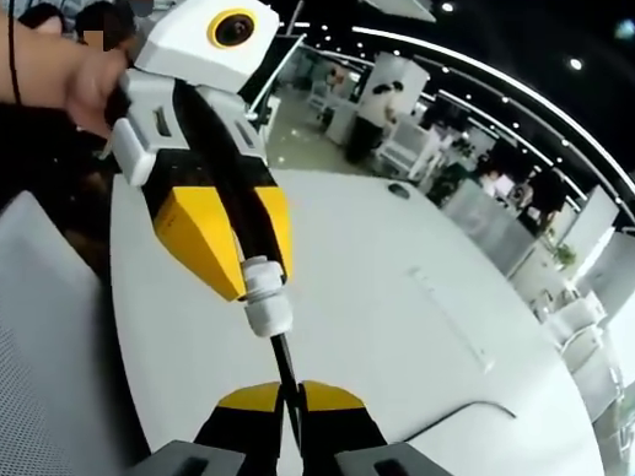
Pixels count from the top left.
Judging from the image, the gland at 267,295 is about 3.3 cm long.
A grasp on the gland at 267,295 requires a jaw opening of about 1.7 cm.
